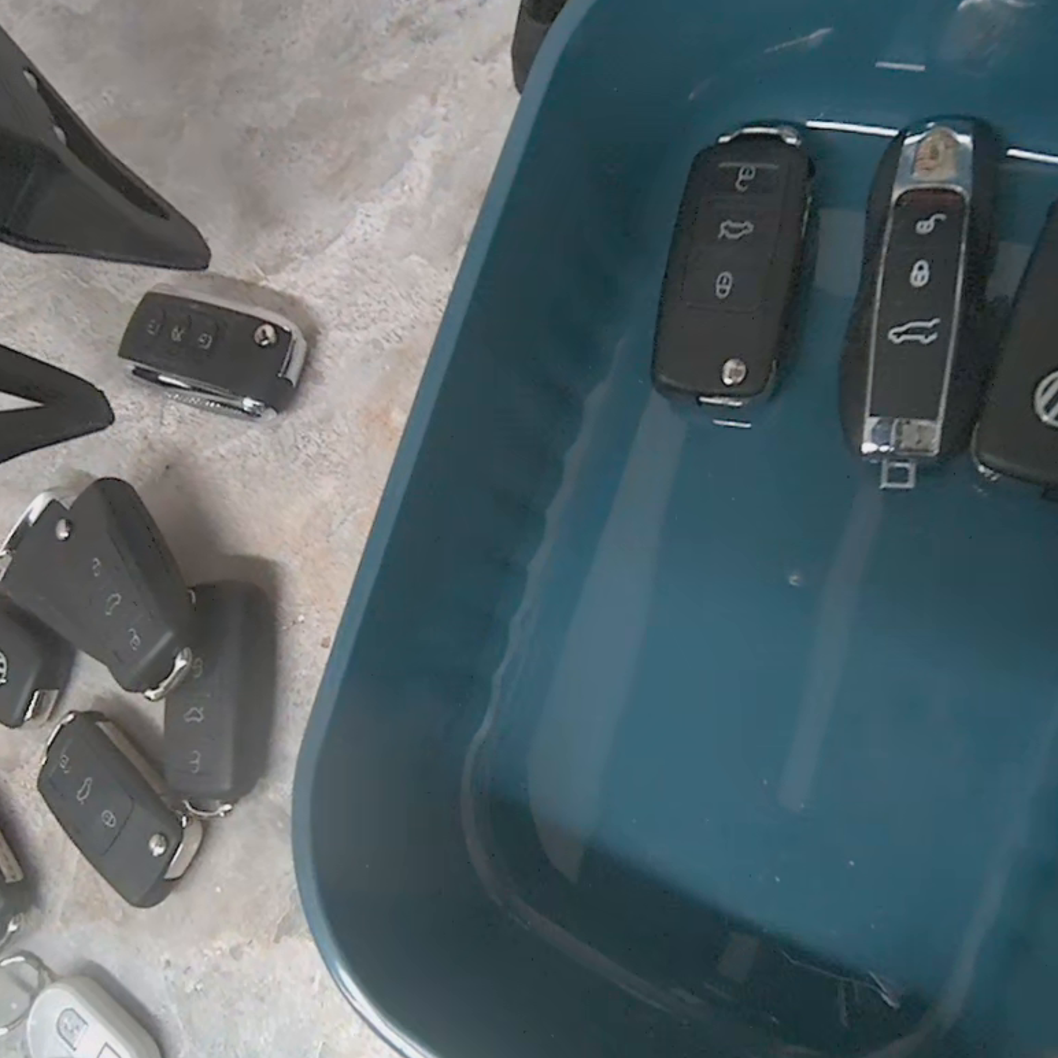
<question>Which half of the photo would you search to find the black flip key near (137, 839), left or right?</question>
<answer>left</answer>
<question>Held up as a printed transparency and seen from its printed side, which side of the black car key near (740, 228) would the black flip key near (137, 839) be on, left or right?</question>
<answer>left</answer>
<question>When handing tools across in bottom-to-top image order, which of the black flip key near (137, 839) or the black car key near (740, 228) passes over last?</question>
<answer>the black car key</answer>
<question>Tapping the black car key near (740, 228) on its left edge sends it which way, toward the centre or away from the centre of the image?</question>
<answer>away from the centre</answer>
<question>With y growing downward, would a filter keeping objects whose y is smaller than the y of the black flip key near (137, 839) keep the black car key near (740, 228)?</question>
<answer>yes</answer>
